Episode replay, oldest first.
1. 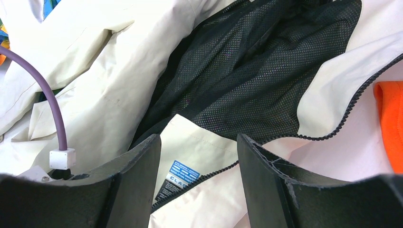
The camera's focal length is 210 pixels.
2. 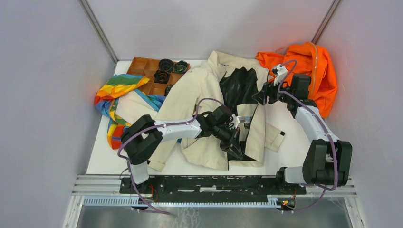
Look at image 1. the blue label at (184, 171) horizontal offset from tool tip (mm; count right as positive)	-20
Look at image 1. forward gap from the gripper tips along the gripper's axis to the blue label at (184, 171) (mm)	34
